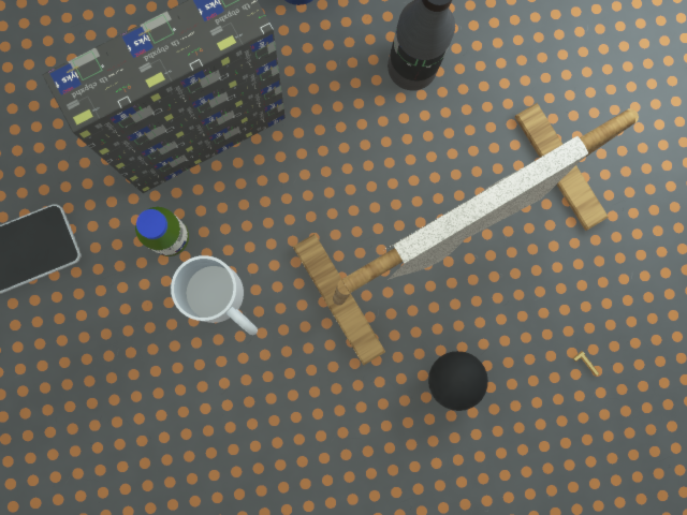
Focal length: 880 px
(1) What's the distance from my viewpoint to the box at (174, 89)?
Solution: About 76.3 centimetres.
(2) Compute the norm of the vector from the bottle at (162, 232) to the ball at (457, 381).
Solution: ~35.4 centimetres
(3) Find the real distance, not the image one, between the mug at (209, 292) and the surface at (611, 273).
Solution: roughly 47.3 centimetres
(4) The mug at (209, 292) — depth?
Solution: I'd say 102.2 centimetres.
(5) How far would I have to move to get from the box at (174, 89) to the surface at (623, 164) in a straight line?
Solution: Looks like 56.5 centimetres.
(6) distance from the surface at (6, 285) to the surface at (449, 445)?
Solution: It comes to 54.1 centimetres.
(7) Distance to the surface at (623, 164) exceeds distance to the bottle at (162, 232) by how much?
Solution: Just about 13.9 centimetres.
